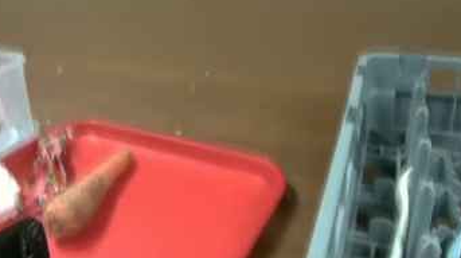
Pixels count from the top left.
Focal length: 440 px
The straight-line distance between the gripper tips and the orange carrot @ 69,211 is 12.5 in.
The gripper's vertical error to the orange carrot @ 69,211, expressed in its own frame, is 7.0 in down.
